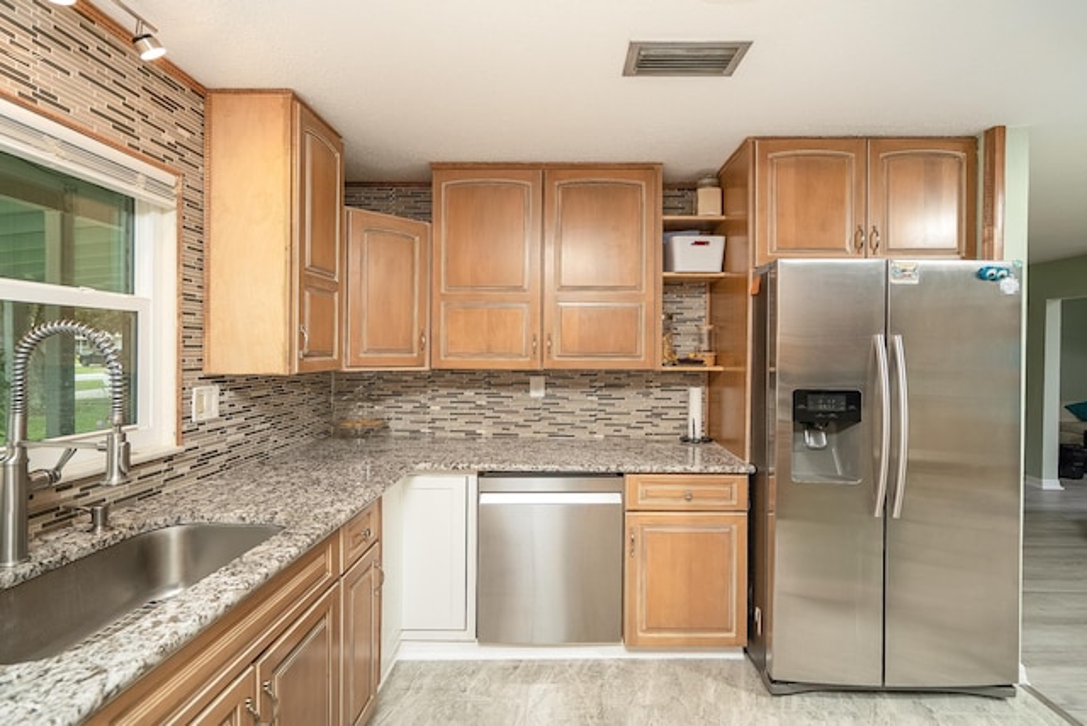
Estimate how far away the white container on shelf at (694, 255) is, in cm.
286.3
